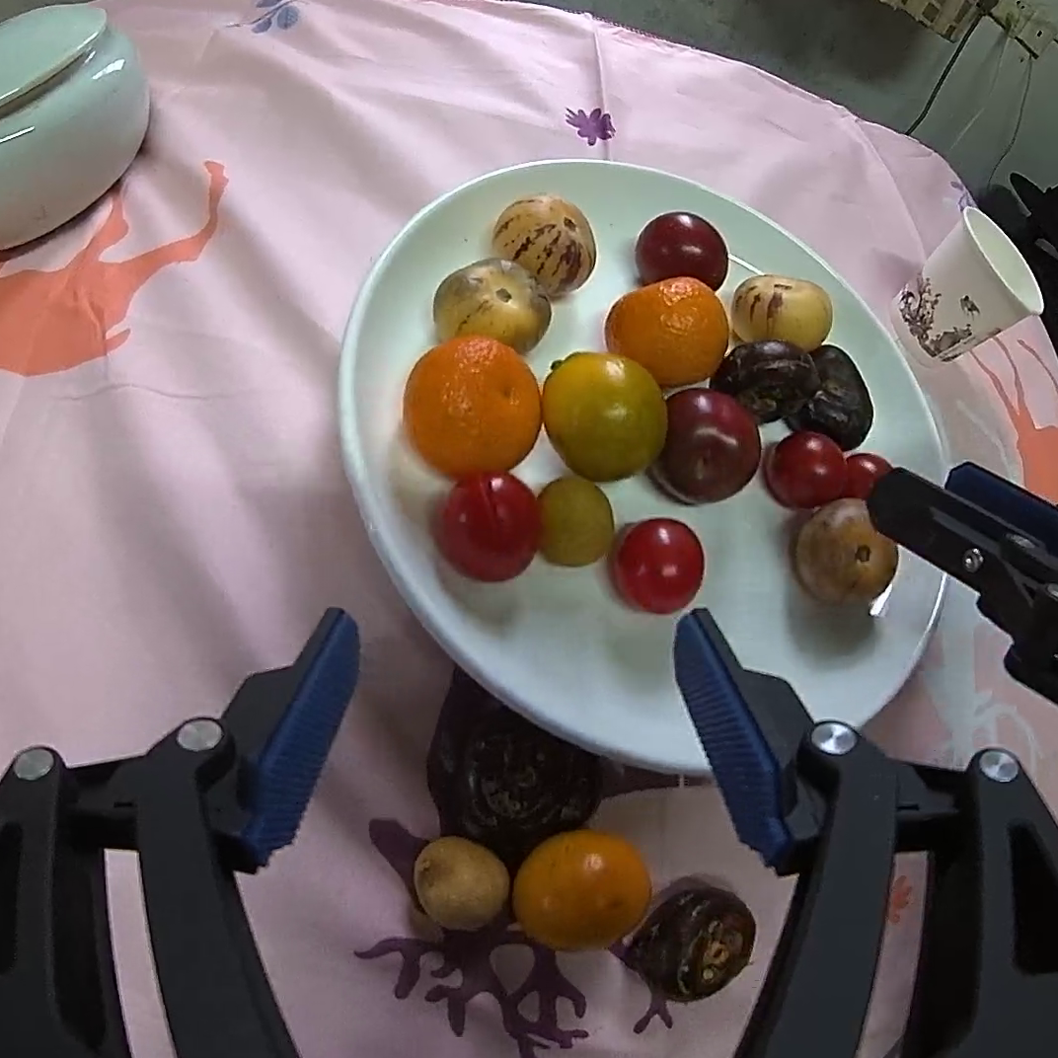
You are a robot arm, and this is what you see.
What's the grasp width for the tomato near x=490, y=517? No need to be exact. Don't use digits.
Three centimetres
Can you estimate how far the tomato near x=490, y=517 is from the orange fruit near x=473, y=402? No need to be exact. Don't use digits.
Three centimetres
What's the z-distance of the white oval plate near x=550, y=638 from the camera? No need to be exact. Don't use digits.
Nineteen centimetres
